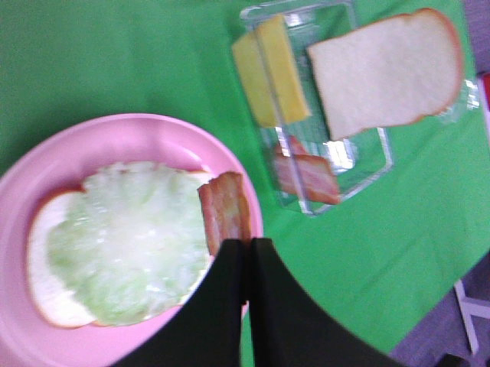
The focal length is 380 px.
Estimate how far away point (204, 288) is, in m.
0.087
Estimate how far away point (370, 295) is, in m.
0.448
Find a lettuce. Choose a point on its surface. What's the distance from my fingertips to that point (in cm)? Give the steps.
Where the fingertips would meet: at (243, 265), depth ≈ 12.1 cm
Lettuce: at (123, 245), depth ≈ 26.8 cm
Forward = object depth - fingertip depth = 26.8 - 12.1 = 14.7 cm
Right of the fingertips ≈ -8.4 cm
Down from the fingertips ≈ 2.4 cm
Distance = √(forward² + right² + down²) = √(14.7² + (-8.4)² + 2.4²) = 17.1 cm
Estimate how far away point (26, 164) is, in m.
0.238
